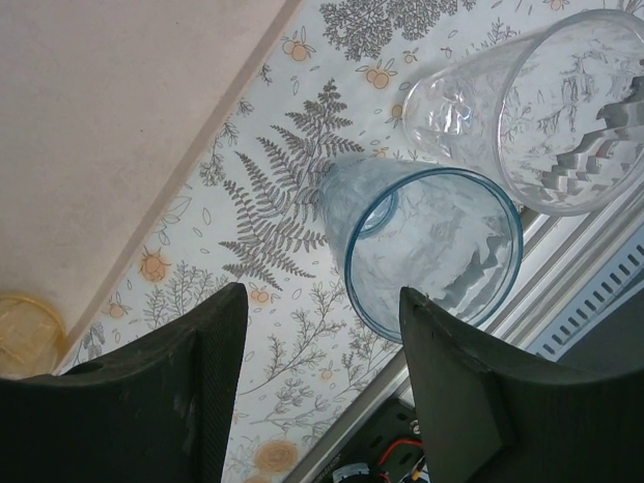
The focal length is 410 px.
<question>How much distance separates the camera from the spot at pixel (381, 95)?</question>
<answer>28.8cm</answer>
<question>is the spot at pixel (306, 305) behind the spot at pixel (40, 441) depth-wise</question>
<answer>yes</answer>
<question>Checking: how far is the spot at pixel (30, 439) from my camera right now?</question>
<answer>4.5cm</answer>
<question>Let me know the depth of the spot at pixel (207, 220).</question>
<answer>29.3cm</answer>
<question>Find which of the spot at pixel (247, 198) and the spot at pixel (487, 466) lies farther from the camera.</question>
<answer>the spot at pixel (247, 198)</answer>
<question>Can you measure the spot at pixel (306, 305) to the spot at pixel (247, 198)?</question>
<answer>9.9cm</answer>
